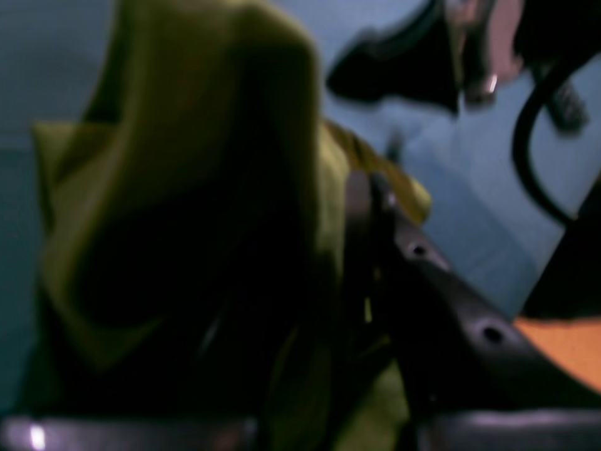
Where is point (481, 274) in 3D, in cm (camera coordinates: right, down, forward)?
(14.4, 3.8, 25.2)

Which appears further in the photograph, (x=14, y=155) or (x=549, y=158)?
(x=549, y=158)

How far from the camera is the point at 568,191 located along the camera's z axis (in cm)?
30.0

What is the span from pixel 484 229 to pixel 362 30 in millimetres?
219

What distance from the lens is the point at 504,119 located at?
12.48 inches

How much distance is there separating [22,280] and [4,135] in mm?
96

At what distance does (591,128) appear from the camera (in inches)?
13.41

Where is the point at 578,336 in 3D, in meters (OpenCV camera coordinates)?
(1.084, 0.432, 1.183)

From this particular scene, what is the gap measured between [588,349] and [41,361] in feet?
5.37

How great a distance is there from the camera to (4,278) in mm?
208

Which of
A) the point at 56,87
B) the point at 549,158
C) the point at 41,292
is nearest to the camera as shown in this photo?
the point at 41,292

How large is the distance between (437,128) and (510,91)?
0.370ft

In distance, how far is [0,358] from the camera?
19.5 centimetres

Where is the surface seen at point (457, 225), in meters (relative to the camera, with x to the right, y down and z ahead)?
(0.129, 0.000, 0.265)

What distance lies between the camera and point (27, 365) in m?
0.20

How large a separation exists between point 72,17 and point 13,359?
24.3 cm

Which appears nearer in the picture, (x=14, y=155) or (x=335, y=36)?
(x=14, y=155)

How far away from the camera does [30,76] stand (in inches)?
10.02

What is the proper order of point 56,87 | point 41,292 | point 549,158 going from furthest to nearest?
point 549,158
point 56,87
point 41,292

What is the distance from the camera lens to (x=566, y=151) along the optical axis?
31.8cm

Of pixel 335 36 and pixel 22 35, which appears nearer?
pixel 22 35

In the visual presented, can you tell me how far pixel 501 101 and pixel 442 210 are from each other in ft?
0.51

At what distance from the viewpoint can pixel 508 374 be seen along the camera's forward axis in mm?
49
